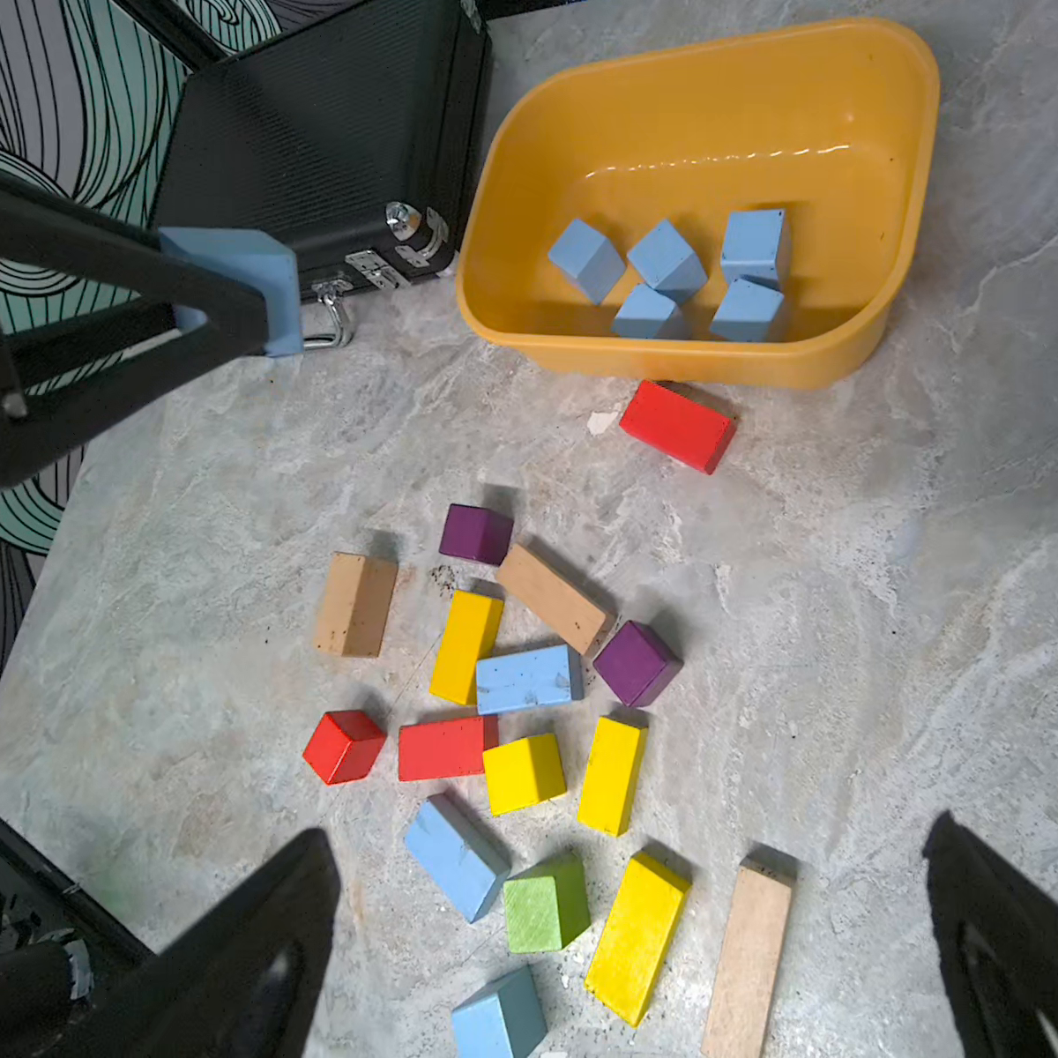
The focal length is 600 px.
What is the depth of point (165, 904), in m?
0.41
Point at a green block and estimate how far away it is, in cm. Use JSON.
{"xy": [546, 909], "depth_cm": 28.7}
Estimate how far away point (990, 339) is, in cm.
29.5
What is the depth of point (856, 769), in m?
0.27
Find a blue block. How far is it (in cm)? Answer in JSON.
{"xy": [458, 853], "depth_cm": 32.1}
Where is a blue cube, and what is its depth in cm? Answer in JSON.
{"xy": [587, 258], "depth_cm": 35.9}
